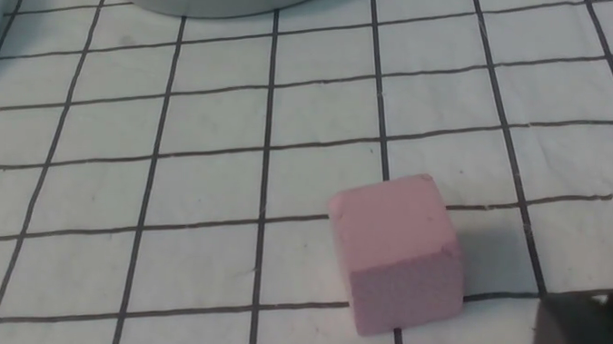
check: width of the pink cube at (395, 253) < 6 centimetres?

Yes

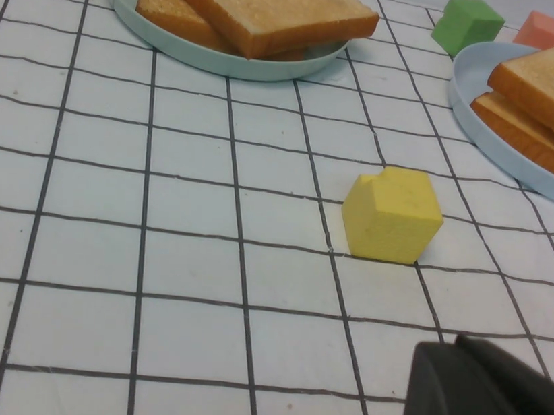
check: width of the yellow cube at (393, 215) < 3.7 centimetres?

No

